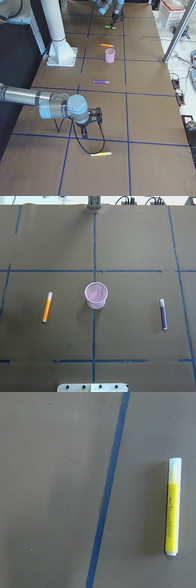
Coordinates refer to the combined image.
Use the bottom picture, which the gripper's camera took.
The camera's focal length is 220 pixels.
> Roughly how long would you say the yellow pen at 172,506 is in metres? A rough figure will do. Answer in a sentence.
Tip to tip, the yellow pen at 172,506 measures about 0.13 m.
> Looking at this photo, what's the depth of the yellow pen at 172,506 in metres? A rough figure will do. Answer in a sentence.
The estimated depth of the yellow pen at 172,506 from the camera is 0.31 m.
